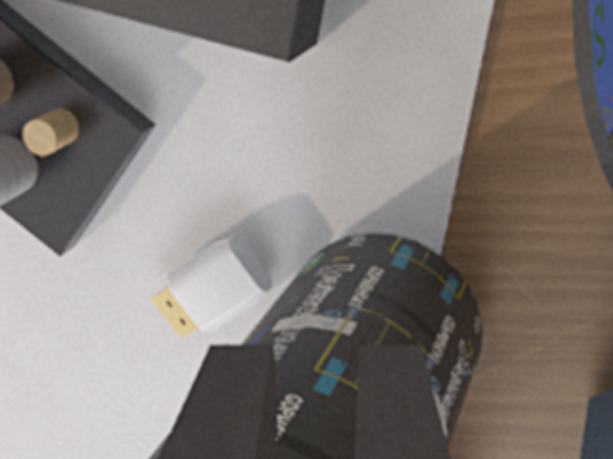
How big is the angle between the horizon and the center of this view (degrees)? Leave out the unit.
63
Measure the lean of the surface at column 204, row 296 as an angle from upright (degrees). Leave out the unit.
90
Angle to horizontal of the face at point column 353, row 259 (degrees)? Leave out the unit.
90
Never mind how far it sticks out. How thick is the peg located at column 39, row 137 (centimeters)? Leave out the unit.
0.9
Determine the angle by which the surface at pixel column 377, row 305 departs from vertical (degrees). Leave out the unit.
0
